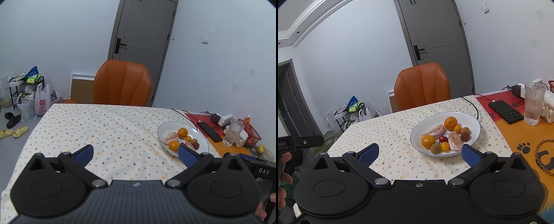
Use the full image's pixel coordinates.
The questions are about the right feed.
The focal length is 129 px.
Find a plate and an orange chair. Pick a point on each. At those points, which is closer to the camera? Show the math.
Plate: at (416, 133), depth ≈ 40.5 cm
Orange chair: at (422, 86), depth ≈ 112.1 cm
Compare the depths: 40.5 < 112.1
Closer: plate
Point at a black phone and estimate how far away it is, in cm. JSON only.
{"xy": [505, 111], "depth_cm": 39.8}
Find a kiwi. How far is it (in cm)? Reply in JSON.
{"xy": [435, 148], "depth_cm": 32.6}
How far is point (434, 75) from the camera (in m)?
1.033
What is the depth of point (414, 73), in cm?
110.3
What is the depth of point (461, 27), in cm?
153.8
